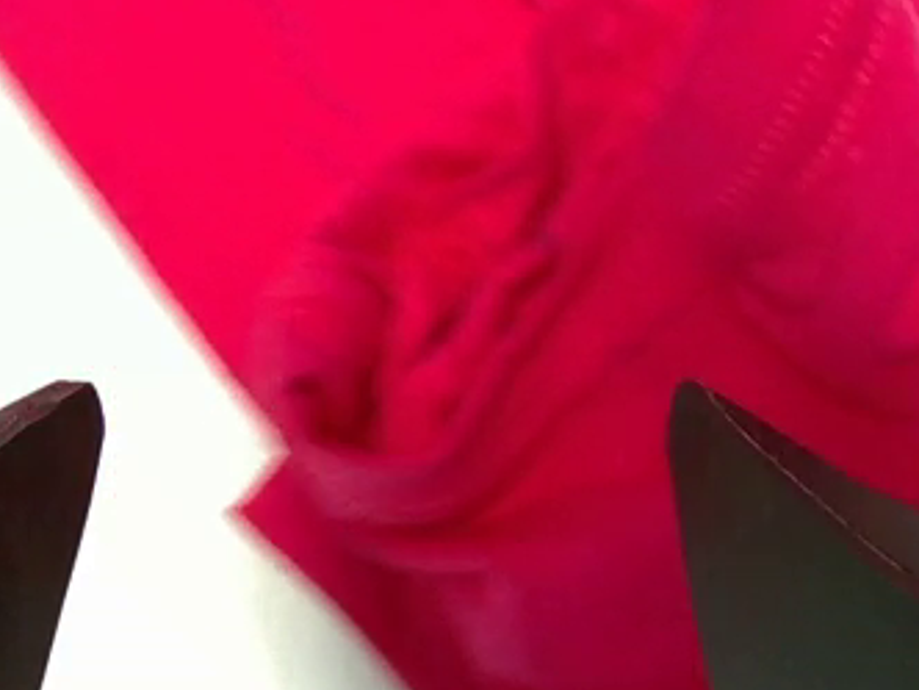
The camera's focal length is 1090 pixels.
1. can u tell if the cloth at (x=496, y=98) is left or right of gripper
Confirmed: right.
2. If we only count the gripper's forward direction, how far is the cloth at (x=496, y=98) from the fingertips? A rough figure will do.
I'd say 95 mm.
